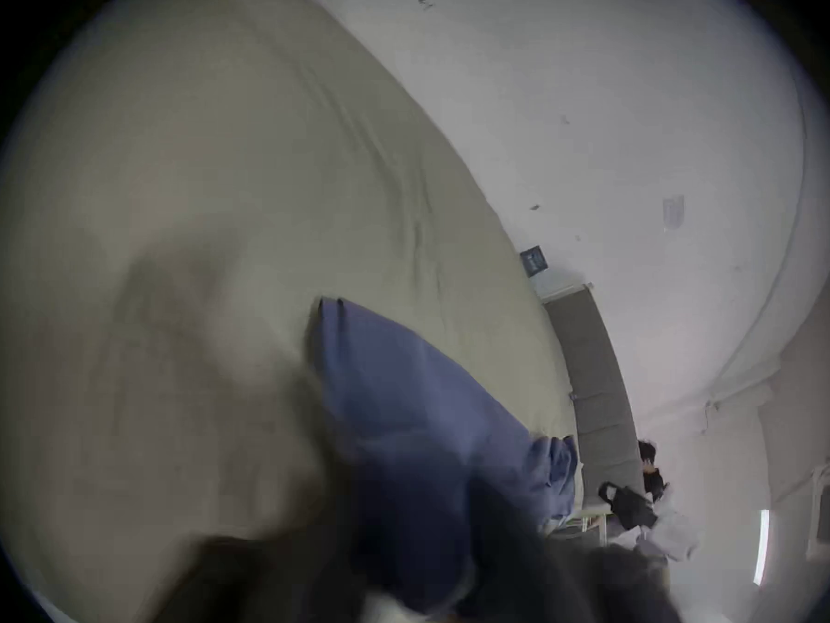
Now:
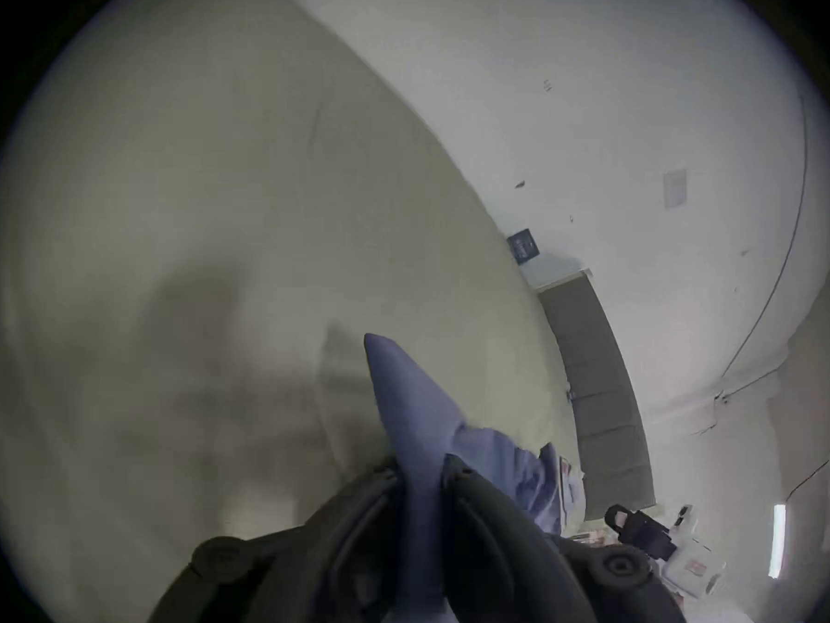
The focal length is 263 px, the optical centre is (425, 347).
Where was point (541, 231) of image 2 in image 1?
[550, 249]
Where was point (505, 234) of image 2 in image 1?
[517, 249]
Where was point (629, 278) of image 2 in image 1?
[627, 291]
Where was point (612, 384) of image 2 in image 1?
[608, 388]
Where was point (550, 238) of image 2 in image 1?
[558, 255]
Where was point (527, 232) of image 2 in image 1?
[537, 248]
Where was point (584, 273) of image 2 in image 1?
[586, 286]
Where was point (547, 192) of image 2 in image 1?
[559, 213]
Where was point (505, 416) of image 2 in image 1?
[535, 412]
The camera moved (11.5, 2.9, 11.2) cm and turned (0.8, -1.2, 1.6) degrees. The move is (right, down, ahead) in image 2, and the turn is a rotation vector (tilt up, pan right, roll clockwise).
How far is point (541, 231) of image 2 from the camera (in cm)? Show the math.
In image 1: (550, 249)
Lens distortion: too large to triangulate
Depth by eye ≈ 109.9 cm
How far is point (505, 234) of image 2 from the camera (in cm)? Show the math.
In image 1: (517, 249)
Lens distortion: too large to triangulate
Depth by eye ≈ 112.9 cm
